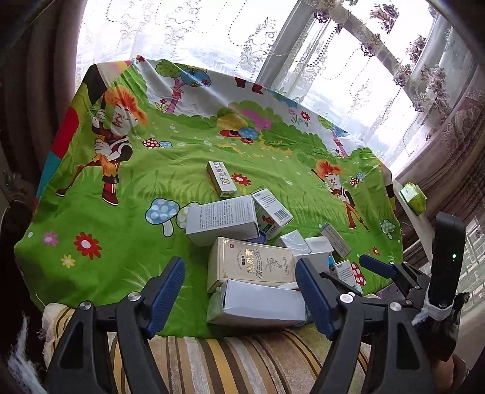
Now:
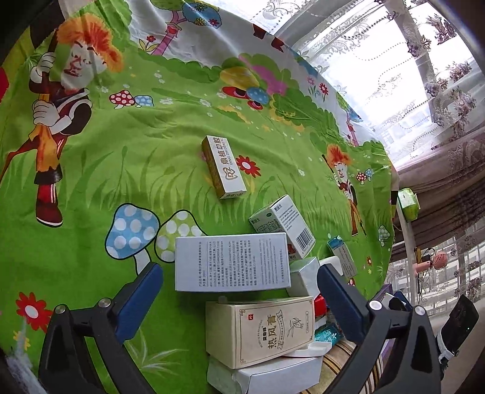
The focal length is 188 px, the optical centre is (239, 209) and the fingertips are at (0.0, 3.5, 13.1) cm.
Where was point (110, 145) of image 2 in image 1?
[147, 169]
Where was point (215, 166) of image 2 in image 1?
[214, 178]
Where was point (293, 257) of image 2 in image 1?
[274, 227]
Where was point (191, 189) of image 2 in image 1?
[200, 191]
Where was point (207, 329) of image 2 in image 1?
[208, 270]
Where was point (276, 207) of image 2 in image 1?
[256, 194]
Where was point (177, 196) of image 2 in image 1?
[190, 194]
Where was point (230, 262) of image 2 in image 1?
[217, 214]
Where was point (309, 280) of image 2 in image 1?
[289, 245]
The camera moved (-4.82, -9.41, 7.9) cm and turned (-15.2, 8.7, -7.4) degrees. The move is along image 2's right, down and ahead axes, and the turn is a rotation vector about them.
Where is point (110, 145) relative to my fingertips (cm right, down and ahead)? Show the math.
Same point in image 1: (147, 169)
Lens distortion: large, but it has little effect on this depth
Corrected for the turn = (147, 169) rotated by (15.2, -8.7, 7.4) degrees = (106, 88)
Disparity in y = 88 - 145 = -57 px
Pixels from centre = 88 - 209 = -121 px
Depth = (focal length × move down - pixels from centre × move ahead) / disparity = (188 × (-9.41) - (-121) × 7.9) / (-57) = (-1769.08 - (-955.9)) / (-57) = -813.18 / (-57) = 14.3 cm
Right of the camera ≈ -12.6 cm
Down from the camera ≈ -6.2 cm
Offset = (right, down, depth) - fingertips = (-12.6, -6.2, 14.3) - (0.0, 3.5, 13.1) = (-12.6, -9.7, 1.2) cm
Between the fingers? no
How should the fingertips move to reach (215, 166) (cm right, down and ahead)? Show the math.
Same point in image 1: (214, 178)
Lens distortion: small
Corrected for the turn = (214, 178) rotated by (15.2, -8.7, 7.4) degrees = (189, 116)
Disparity in y = 116 - 166 = -50 px
Pixels from centre = 116 - 209 = -93 px
Depth = (focal length × move down - pixels from centre × move ahead) / disparity = (188 × (-9.41) - (-93) × 7.9) / (-50) = (-1769.08 - (-734.7)) / (-50) = -1034.38 / (-50) = 20.7 cm
Right of the camera = (x - centre x) × depth / focal length = (215 - 239) × 20.7 / 188 = -2.6 cm
Down from the camera = (y - centre y) × depth / focal length = (166 - 209) × 20.7 / 188 = -4.7 cm
Offset = (right, down, depth) - fingertips = (-2.6, -4.7, 20.7) - (0.0, 3.5, 13.1) = (-2.6, -8.2, 7.6) cm
Between the fingers? no
